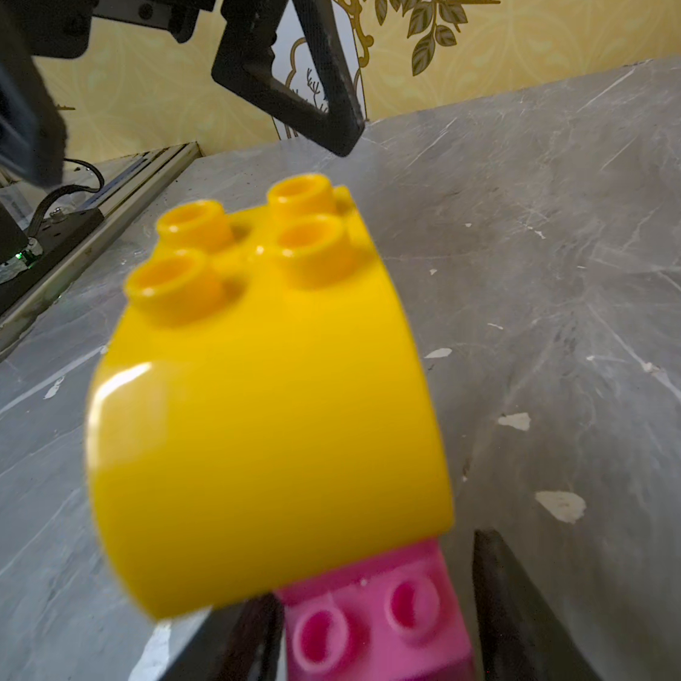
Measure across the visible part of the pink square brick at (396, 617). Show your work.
Actual size: about 2.7 cm
Endpoints: (286, 633), (460, 609)
Size in pixels = sqrt((460 - 286)^2 + (633 - 609)^2) = 176 px
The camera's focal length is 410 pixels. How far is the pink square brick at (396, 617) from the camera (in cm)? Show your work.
Depth = focal length * actual size / size in pixels = 410 * 2.7 / 176 = 6.3 cm
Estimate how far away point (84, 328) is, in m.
0.231
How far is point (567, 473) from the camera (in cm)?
11.7
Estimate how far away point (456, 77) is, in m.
0.494
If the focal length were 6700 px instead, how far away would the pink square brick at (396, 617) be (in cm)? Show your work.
Depth = focal length * actual size / size in pixels = 6700 * 2.7 / 176 = 102.8 cm
